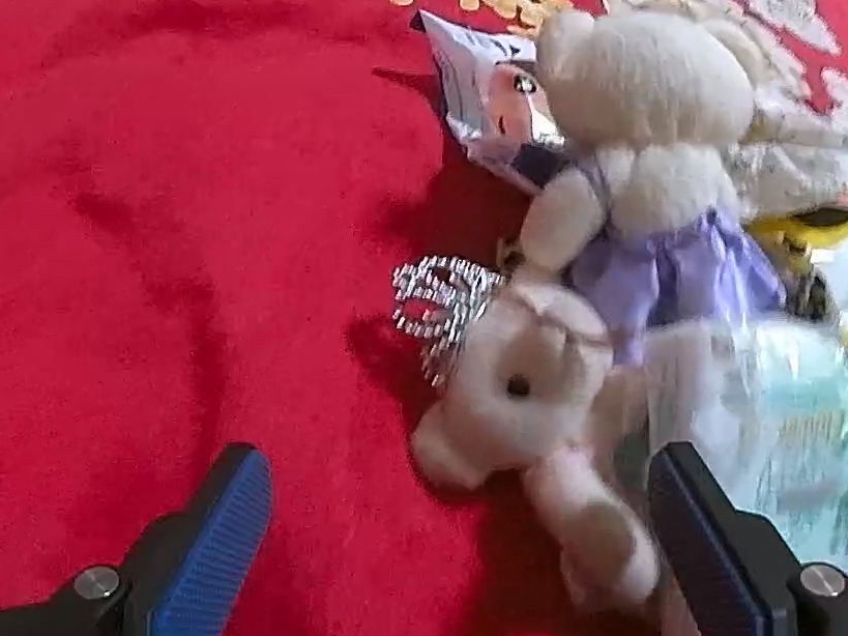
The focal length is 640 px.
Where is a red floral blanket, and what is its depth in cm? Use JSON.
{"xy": [117, 240], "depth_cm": 15.1}
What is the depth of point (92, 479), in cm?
12.0
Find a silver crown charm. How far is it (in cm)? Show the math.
Position in the image: (445, 296)
Edge pixels: (392, 284), (466, 330)
Span in pixels = √((466 - 392)² + (330 - 284)²) = 87 px
Physical span ≈ 2.1 cm
Depth = focal length × physical span / span in pixels = 640 × 2.1 / 87 = 15.4 cm
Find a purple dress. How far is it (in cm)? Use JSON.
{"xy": [704, 268], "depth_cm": 15.0}
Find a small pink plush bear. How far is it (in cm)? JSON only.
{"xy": [525, 395], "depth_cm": 13.8}
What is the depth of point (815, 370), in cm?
13.3
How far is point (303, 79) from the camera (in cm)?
20.8
